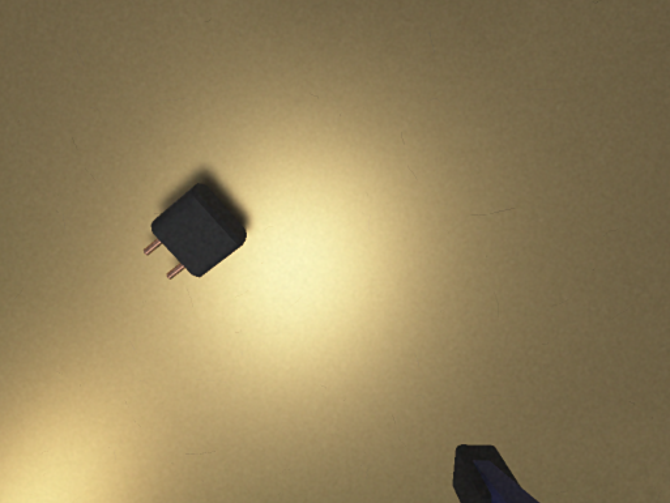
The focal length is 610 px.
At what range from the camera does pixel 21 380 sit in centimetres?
40.0

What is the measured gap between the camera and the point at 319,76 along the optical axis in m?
0.304

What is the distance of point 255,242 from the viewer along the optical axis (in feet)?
1.127

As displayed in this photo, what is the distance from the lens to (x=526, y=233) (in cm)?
32.9

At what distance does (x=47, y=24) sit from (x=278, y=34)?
12.0 centimetres

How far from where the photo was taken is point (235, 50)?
30.1 centimetres

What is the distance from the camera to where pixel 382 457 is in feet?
1.311

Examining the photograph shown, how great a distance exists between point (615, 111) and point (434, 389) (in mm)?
181

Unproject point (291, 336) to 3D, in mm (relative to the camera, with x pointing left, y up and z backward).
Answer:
(26, -51, -367)

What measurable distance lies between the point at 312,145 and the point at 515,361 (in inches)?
6.71

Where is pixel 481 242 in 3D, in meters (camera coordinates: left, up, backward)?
(-0.077, 0.005, -0.333)

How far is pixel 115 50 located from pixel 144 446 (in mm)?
264

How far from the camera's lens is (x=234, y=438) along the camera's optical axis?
15.91 inches

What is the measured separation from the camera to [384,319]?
357 millimetres
